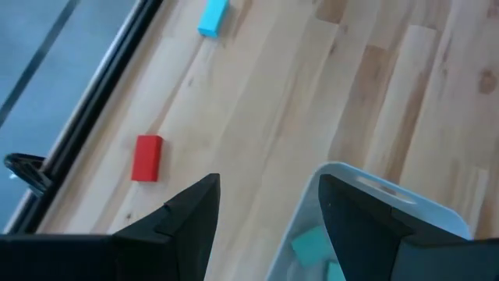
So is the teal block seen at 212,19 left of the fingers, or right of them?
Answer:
left
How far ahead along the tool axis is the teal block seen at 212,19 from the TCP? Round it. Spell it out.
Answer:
thirty-one centimetres
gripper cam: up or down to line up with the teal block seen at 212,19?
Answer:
up
